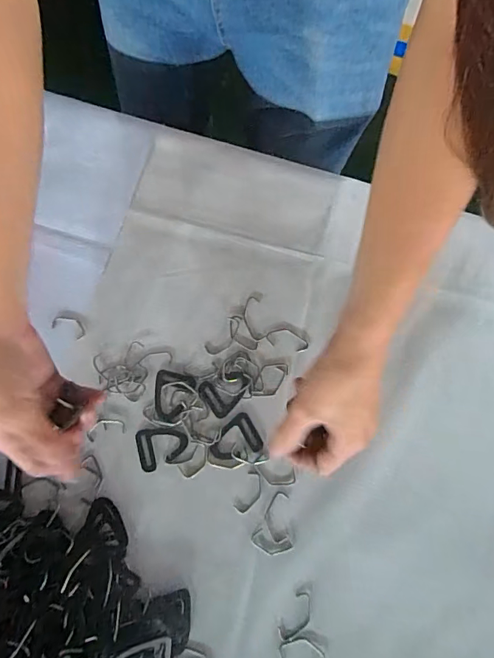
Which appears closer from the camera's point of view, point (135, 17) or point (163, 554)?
point (163, 554)

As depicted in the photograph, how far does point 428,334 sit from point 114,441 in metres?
0.30

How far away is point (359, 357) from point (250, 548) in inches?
7.65

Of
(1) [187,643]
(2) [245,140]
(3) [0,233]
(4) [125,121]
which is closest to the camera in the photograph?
(3) [0,233]

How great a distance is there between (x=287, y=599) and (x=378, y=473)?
12.7 centimetres

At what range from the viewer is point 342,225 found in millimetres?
423

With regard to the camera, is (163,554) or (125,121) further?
(125,121)

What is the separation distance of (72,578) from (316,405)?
0.23 meters

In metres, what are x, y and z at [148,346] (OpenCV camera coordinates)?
(-0.091, 0.016, 0.391)

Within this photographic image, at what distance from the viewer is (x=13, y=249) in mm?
276

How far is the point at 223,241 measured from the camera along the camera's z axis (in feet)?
1.38

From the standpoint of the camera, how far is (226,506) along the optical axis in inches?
14.27

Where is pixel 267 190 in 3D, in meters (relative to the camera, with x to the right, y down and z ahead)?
(0.021, -0.140, 0.431)

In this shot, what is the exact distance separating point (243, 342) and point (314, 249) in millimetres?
117

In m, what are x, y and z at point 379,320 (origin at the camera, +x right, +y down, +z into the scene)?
(0.085, -0.006, 0.273)

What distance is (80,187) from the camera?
0.42 metres

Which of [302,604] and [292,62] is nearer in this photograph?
[302,604]

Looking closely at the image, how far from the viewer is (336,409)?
0.29 metres

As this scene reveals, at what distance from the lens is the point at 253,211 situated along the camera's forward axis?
0.43 meters

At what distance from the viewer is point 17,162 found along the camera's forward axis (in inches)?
10.63

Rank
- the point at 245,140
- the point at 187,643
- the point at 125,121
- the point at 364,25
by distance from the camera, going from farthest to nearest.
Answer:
the point at 245,140
the point at 125,121
the point at 364,25
the point at 187,643

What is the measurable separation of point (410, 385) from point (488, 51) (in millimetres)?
277

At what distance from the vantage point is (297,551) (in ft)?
1.16
